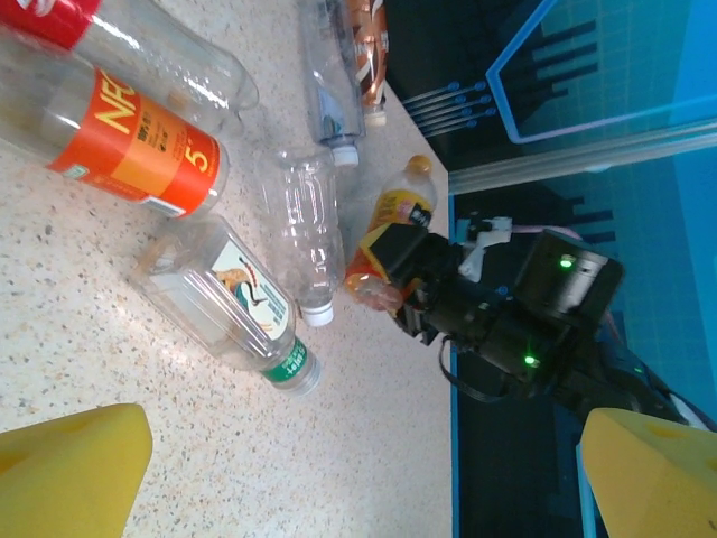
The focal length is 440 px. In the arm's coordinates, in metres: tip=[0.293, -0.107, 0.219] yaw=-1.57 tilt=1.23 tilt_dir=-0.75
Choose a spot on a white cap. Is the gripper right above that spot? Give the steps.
White cap: at (319, 316)
Going straight down, the gripper lands: left of the image
Gap right in the image ≈ 0.249 m
Gap up in the image ≈ 0.080 m
Image right, in the arm's axes = (cos(yaw), sin(yaw)) = (cos(-1.57), sin(-1.57)) = (0.001, -1.000)
Image up, in the arm's axes = (-sin(yaw), cos(yaw)) = (1.000, 0.001)
Move = gap right × image right + gap up × image up = 0.249 × (0.001, -1.000) + 0.080 × (1.000, 0.001) = (0.080, -0.249) m
Goal = tip + move = (0.293, -0.107) + (0.080, -0.249) = (0.373, -0.356) m
Length of the move = √(0.080² + (-0.249)²) = 0.262 m
Lined up (within 0.02 m)? 0.262 ≥ 0.02, so no
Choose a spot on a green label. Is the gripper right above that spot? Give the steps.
Green label: at (280, 374)
Going straight down, the gripper lands: left of the image
Gap right in the image ≈ 0.181 m
Gap up in the image ≈ 0.023 m
Image right, in the arm's axes = (cos(yaw), sin(yaw)) = (cos(-1.57), sin(-1.57)) = (0.001, -1.000)
Image up, in the arm's axes = (-sin(yaw), cos(yaw)) = (1.000, 0.001)
Move = gap right × image right + gap up × image up = 0.181 × (0.001, -1.000) + 0.023 × (1.000, 0.001) = (0.023, -0.181) m
Goal = tip + move = (0.293, -0.107) + (0.023, -0.181) = (0.316, -0.288) m
Length of the move = √(0.023² + (-0.181)²) = 0.182 m
Lined up (within 0.02 m)? 0.182 ≥ 0.02, so no
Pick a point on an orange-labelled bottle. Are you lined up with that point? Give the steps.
Orange-labelled bottle: at (407, 201)
Going straight down, the gripper lands: left of the image
Gap right in the image ≈ 0.313 m
Gap up in the image ≈ 0.211 m
Image right, in the arm's axes = (cos(yaw), sin(yaw)) = (cos(-1.57), sin(-1.57)) = (0.001, -1.000)
Image up, in the arm's axes = (-sin(yaw), cos(yaw)) = (1.000, 0.001)
Move = gap right × image right + gap up × image up = 0.313 × (0.001, -1.000) + 0.211 × (1.000, 0.001) = (0.211, -0.313) m
Goal = tip + move = (0.293, -0.107) + (0.211, -0.313) = (0.504, -0.420) m
Length of the move = √(0.211² + (-0.313)²) = 0.377 m
Lined up (within 0.02 m)? 0.377 ≥ 0.02, so no
